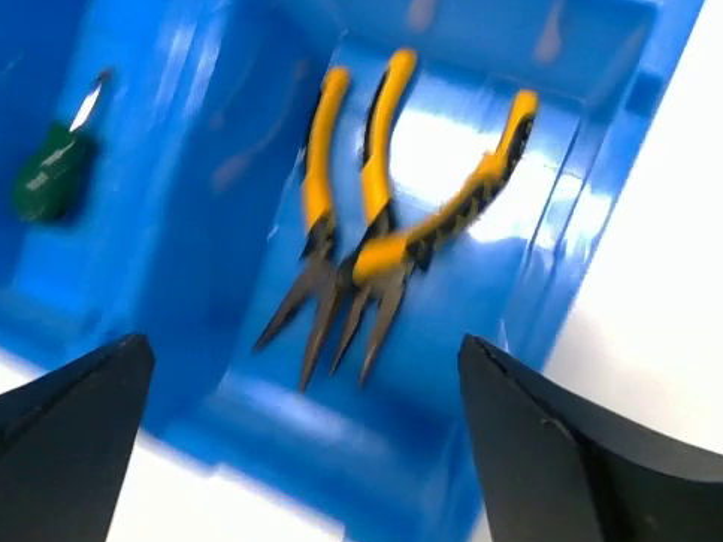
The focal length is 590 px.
(1) Which of the surface at x=175, y=191 and the surface at x=525, y=176 is at the greater distance from the camera?
Solution: The more distant is the surface at x=525, y=176.
(2) How far does the surface at x=5, y=14 lie from the point of view of this shot?
Solution: Roughly 11.3 inches from the viewpoint.
(3) If I'm looking through this camera, how far away is the surface at x=617, y=241?
Solution: 10.9 inches, roughly.
(4) Tell me how far into the scene the surface at x=330, y=363 sits, measured from the camera.
Solution: 11.9 inches from the camera.
(5) What distance is there between the surface at x=638, y=418 and the surface at x=617, y=241?
Solution: Somewhere around 3.3 inches.
(6) Say the depth of the surface at x=638, y=418.
Solution: The depth is 10.9 inches.
(7) How far is the surface at x=492, y=94 from where the picture was taken?
Solution: Looks like 11.1 inches.
